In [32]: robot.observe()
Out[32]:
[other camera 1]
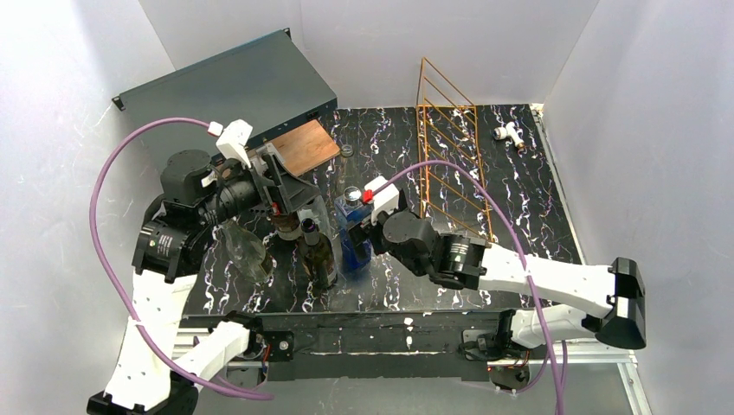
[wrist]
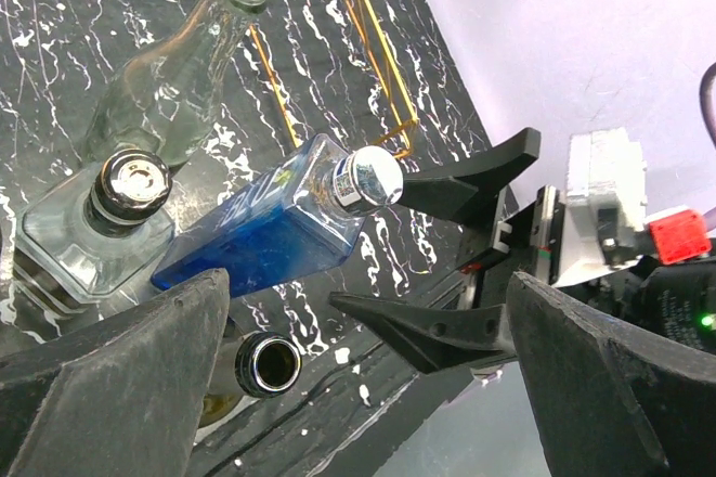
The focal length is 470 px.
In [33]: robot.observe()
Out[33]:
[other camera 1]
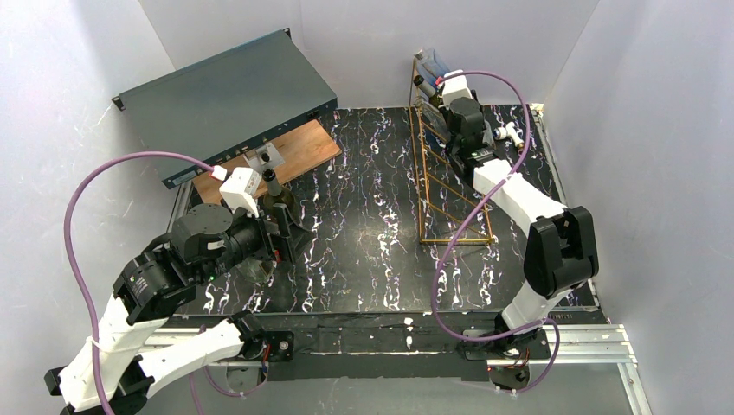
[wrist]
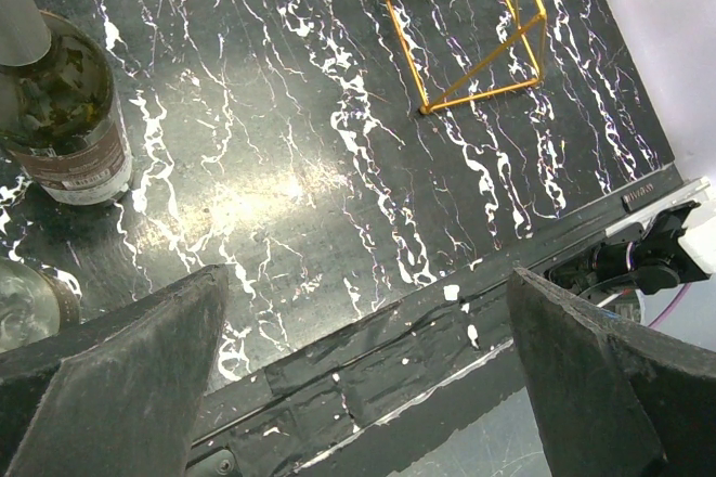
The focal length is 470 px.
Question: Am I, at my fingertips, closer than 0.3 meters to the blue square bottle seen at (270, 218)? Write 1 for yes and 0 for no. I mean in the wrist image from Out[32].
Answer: 1

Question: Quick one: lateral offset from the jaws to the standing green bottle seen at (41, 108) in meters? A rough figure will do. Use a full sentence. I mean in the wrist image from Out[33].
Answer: The lateral offset of the standing green bottle seen at (41, 108) from the gripper fingertips is 0.16 meters to the left.

